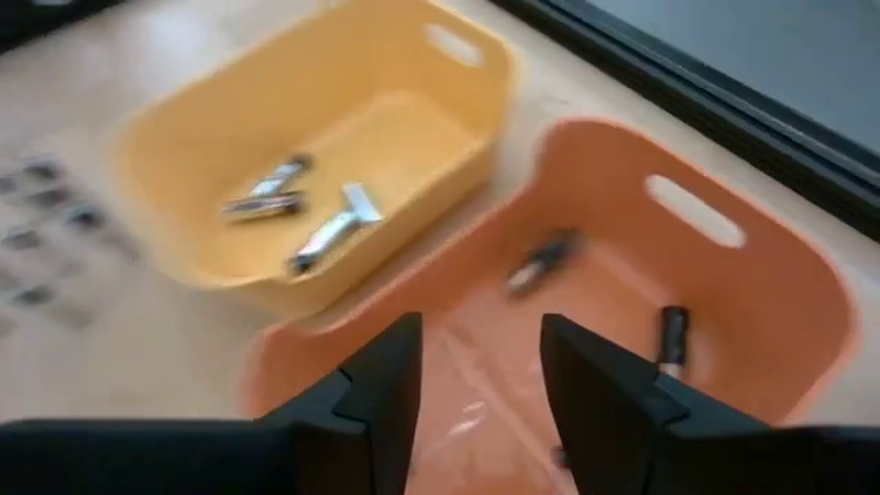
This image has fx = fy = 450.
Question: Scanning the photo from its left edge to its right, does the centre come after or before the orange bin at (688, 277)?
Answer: before

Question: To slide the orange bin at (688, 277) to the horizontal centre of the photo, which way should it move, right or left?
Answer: left

